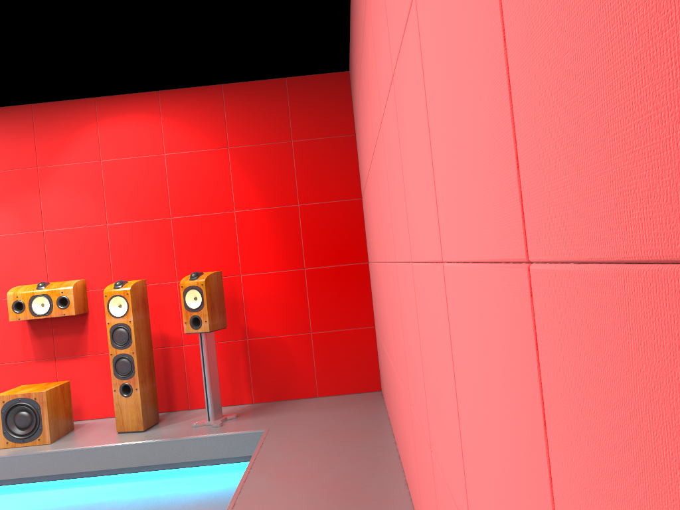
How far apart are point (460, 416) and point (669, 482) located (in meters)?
0.72

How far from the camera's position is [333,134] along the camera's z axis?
4.58m

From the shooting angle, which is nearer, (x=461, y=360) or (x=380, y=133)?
(x=461, y=360)

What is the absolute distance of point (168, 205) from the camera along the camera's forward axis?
15.0ft

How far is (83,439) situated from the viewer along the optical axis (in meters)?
4.01

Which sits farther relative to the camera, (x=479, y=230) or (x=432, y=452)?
(x=432, y=452)

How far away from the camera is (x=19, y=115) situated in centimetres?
461

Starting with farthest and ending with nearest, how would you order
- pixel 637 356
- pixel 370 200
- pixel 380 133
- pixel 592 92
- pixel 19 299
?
pixel 19 299 → pixel 370 200 → pixel 380 133 → pixel 592 92 → pixel 637 356

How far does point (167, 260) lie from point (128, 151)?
905 mm

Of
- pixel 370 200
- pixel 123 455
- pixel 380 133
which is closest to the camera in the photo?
pixel 380 133

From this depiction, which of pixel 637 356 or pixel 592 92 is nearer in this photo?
pixel 637 356

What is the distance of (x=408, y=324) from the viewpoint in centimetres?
183

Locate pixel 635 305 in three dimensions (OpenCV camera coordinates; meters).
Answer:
(0.18, 0.03, 0.36)

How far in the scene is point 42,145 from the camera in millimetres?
4603

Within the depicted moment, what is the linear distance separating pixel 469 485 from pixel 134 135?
4229 mm

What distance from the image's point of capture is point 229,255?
4576mm

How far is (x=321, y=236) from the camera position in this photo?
15.0 feet

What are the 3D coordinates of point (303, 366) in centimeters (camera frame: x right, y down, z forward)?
(-29, 87, 456)

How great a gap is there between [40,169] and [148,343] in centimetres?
167

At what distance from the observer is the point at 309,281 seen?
180 inches

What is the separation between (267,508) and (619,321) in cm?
244

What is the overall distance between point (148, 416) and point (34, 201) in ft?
6.35

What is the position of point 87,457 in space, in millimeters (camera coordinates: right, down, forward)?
(-1621, 1298, 3779)
